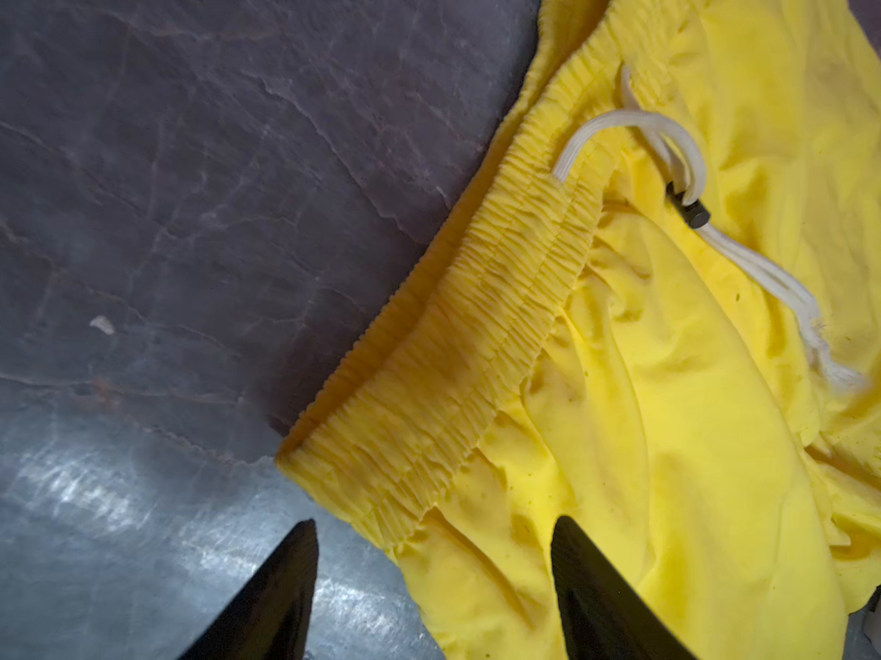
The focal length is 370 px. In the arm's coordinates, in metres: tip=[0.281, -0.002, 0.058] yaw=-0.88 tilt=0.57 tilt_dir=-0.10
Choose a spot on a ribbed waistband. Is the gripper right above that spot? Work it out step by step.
Ribbed waistband: pixel (488, 335)
Spot straight below the gripper: (402, 501)
Gap right in the image ≈ 0.033 m
Gap up in the image ≈ 0.046 m
Image right, in the arm's axes = (cos(yaw), sin(yaw)) = (cos(-0.88), sin(-0.88)) = (0.637, -0.771)
Image up, in the arm's axes = (-sin(yaw), cos(yaw)) = (0.771, 0.637)
Move = gap right × image right + gap up × image up = 0.033 × (0.637, -0.771) + 0.046 × (0.771, 0.637) = (0.056, 0.004) m
Goal = tip + move = (0.281, -0.002) + (0.056, 0.004) = (0.337, 0.002) m
Distance to move = √(0.056² + 0.004²) = 0.056 m
Lined up (within 0.02 m)? 0.056 ≥ 0.02, so no
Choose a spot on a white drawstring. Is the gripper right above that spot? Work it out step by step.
White drawstring: pixel (660, 129)
Spot straight below the gripper: (402, 501)
Gap right in the image ≈ 0.104 m
Gap up in the image ≈ 0.118 m
Image right, in the arm's axes = (cos(yaw), sin(yaw)) = (cos(-0.88), sin(-0.88)) = (0.637, -0.771)
Image up, in the arm's axes = (-sin(yaw), cos(yaw)) = (0.771, 0.637)
Move = gap right × image right + gap up × image up = 0.104 × (0.637, -0.771) + 0.118 × (0.771, 0.637) = (0.157, -0.005) m
Goal = tip + move = (0.281, -0.002) + (0.157, -0.005) = (0.438, -0.007) m
Distance to move = √(0.157² + (-0.005)²) = 0.157 m
Lined up (within 0.02 m)? 0.157 ≥ 0.02, so no
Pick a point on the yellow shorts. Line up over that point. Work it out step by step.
Yellow shorts: pixel (579, 372)
Spot straight below the gripper: (402, 501)
Gap right in the image ≈ 0.072 m
Gap up in the image ≈ 0.031 m
Image right, in the arm's axes = (cos(yaw), sin(yaw)) = (cos(-0.88), sin(-0.88)) = (0.637, -0.771)
Image up, in the arm's axes = (-sin(yaw), cos(yaw)) = (0.771, 0.637)
Move = gap right × image right + gap up × image up = 0.072 × (0.637, -0.771) + 0.031 × (0.771, 0.637) = (0.070, -0.036) m
Goal = tip + move = (0.281, -0.002) + (0.070, -0.036) = (0.351, -0.038) m
Distance to move = √(0.070² + (-0.036)²) = 0.079 m
Lined up before moving (within 0.02 m)? 0.079 ≥ 0.02, so no
